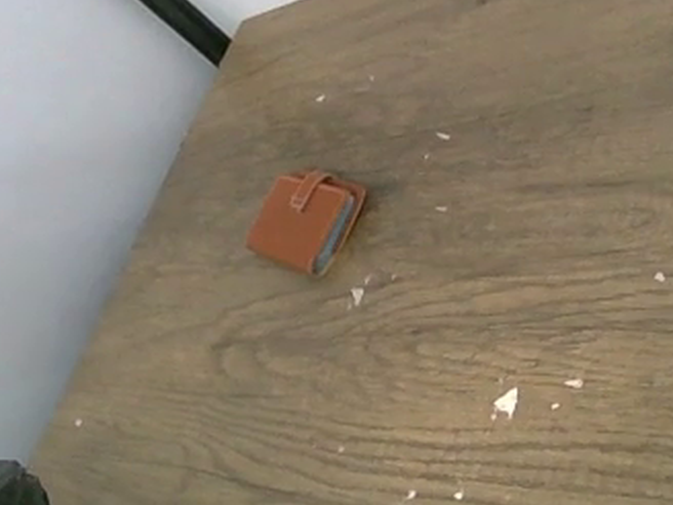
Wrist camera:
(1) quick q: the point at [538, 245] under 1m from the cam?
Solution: Yes.
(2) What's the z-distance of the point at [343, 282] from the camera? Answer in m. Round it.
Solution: 0.60m.
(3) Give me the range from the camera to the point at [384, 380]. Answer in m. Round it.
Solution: 0.53m.
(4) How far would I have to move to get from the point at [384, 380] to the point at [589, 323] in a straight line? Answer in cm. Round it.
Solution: 15cm.
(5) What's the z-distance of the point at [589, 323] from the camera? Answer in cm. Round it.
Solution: 44cm.
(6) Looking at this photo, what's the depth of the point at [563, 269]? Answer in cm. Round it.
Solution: 48cm.
